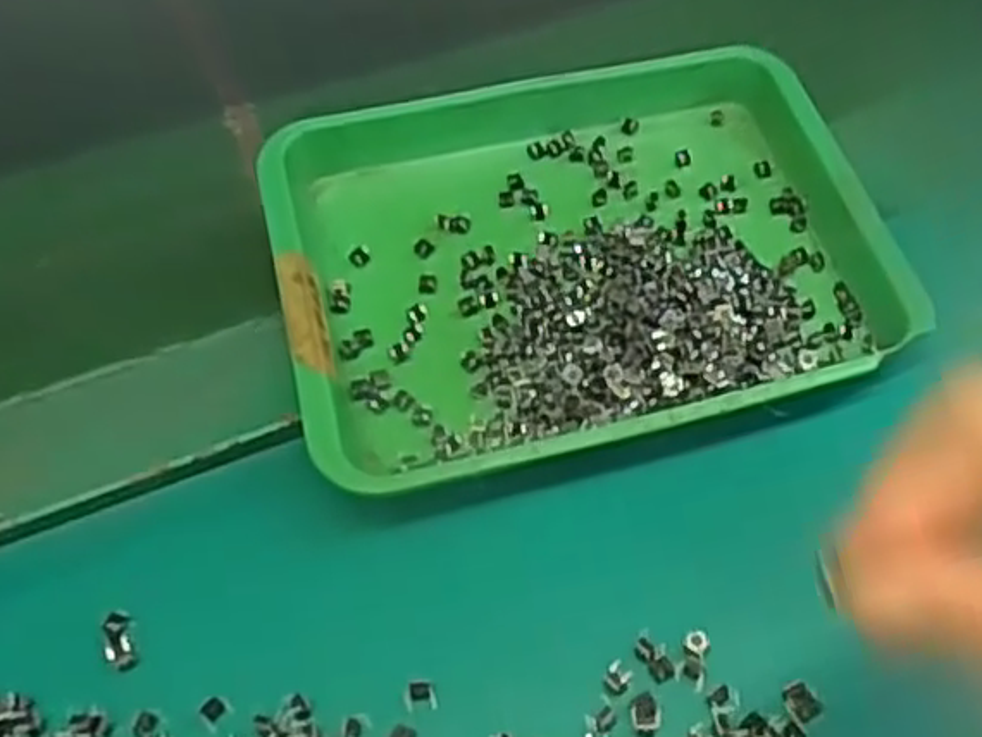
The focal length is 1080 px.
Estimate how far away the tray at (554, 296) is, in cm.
39.8
